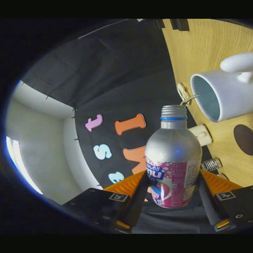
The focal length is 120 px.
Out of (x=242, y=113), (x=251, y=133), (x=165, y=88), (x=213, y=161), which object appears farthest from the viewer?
(x=165, y=88)

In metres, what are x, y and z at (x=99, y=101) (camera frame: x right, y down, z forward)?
(-0.240, -0.234, 0.933)

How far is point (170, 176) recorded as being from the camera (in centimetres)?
9.1

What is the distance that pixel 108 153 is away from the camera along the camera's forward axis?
894mm

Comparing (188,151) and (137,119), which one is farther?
(137,119)

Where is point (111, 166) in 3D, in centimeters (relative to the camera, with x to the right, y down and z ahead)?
(-14.2, 36.1, 89.0)

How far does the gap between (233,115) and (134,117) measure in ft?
2.388

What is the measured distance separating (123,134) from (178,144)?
2.456 feet

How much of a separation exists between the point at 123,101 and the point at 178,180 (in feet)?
2.604

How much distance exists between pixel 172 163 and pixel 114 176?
3.005ft

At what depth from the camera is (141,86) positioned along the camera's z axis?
0.780 m

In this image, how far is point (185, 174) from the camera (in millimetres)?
88

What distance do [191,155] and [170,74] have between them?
2.602 ft

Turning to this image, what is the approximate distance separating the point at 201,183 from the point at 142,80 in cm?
83.1

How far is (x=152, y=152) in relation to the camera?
0.333 ft

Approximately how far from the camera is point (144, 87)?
0.770m

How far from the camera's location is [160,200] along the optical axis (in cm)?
10.6

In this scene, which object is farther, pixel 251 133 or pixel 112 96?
pixel 112 96

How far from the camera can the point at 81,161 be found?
1316 millimetres

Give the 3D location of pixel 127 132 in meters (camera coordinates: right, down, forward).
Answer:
(0.008, 0.046, 0.820)

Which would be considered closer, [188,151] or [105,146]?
[188,151]

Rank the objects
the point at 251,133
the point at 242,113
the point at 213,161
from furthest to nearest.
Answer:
the point at 213,161
the point at 251,133
the point at 242,113

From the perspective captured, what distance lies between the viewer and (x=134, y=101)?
2.630ft
